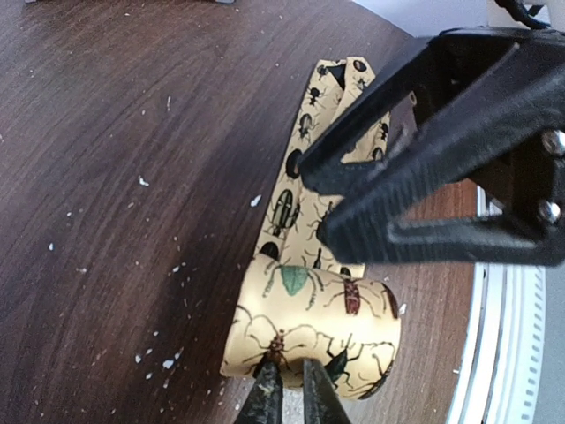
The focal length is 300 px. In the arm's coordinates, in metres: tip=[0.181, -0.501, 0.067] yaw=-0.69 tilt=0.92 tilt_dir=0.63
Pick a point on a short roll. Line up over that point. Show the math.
Short roll: pixel (309, 326)
Spot straight below the gripper: (293, 372)
Offset right in the picture: about 0.000 m
Offset up in the picture: about 0.016 m
Picture right, in the arm's axes = (cos(yaw), sin(yaw)) = (cos(-0.69), sin(-0.69)) = (0.771, -0.637)
Picture up, in the arm's axes = (-sin(yaw), cos(yaw)) = (0.637, 0.771)
Move = offset right * picture right + offset up * picture up = 0.000 * (0.771, -0.637) + 0.016 * (0.637, 0.771) = (0.010, 0.012) m
Target = tip + move = (0.181, -0.501) + (0.010, 0.012) = (0.191, -0.489) m
Length of the move = sqrt(0.010^2 + 0.012^2) = 0.016 m
Lined up to begin with (within 0.02 m)? 0.016 < 0.02, so yes
